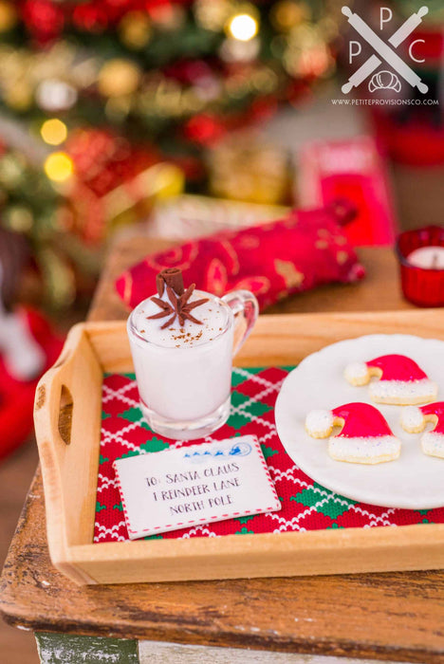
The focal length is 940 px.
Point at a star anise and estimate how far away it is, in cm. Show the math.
Pixel: (177, 306)
Edges: (148, 316), (207, 300)
Size in pixels = sqrt((207 - 148)^2 + (316 - 300)^2) = 61 px
Actual size ≈ 1.5 cm
Depth = focal length * actual size / size in pixels = 940 * 1.5 / 61 = 23.1 cm
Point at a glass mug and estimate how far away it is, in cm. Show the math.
Pixel: (191, 372)
Edges: (153, 429), (248, 290)
Size in pixels = sqrt((248 - 153)^2 + (429 - 290)^2) = 168 px
Actual size ≈ 4.1 cm
Depth = focal length * actual size / size in pixels = 940 * 4.1 / 168 = 22.9 cm
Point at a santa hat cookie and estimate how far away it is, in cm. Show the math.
Pixel: (393, 379)
Edges: (345, 368), (436, 391)
Size in pixels = sqrt((436 - 345)^2 + (391 - 368)^2) = 94 px
Actual size ≈ 2.3 cm
Depth = focal length * actual size / size in pixels = 940 * 2.3 / 94 = 23.0 cm
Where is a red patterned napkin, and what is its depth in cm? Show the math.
Pixel: (258, 259)
Edges: (116, 282), (351, 246)
Size in pixels = sqrt((351 - 116)^2 + (282 - 246)^2) = 238 px
Actual size ≈ 7.2 cm
Depth = focal length * actual size / size in pixels = 940 * 7.2 / 238 = 28.4 cm
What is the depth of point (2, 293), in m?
0.410
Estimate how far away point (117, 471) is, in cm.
22.9
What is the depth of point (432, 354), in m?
0.245
